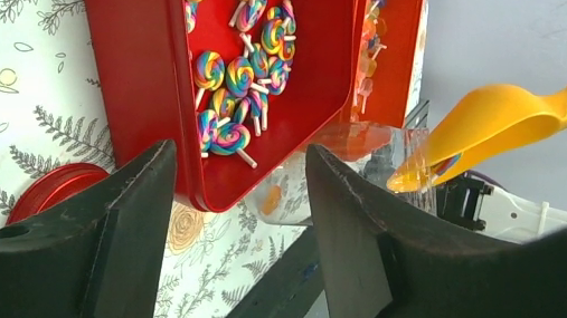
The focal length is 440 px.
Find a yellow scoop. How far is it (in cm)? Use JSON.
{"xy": [502, 117], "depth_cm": 27.1}
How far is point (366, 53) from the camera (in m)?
0.504
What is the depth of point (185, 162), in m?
0.201
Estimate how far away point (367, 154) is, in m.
0.295
